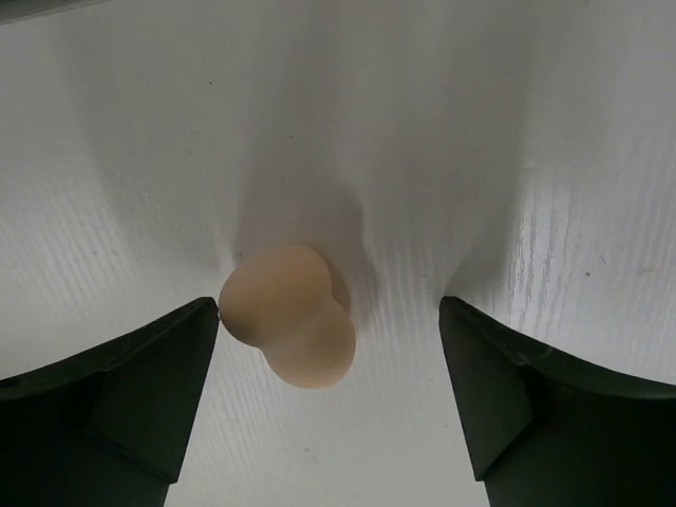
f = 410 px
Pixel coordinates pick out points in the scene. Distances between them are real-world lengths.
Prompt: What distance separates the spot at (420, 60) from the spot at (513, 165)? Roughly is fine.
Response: 4 centimetres

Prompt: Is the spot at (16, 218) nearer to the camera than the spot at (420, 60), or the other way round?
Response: The spot at (420, 60)

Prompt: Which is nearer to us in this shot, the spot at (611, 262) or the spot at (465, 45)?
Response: The spot at (465, 45)

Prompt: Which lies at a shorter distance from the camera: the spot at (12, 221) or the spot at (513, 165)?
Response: The spot at (513, 165)

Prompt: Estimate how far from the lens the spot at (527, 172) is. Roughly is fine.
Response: 12 centimetres

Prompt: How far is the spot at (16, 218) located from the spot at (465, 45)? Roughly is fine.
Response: 18 centimetres

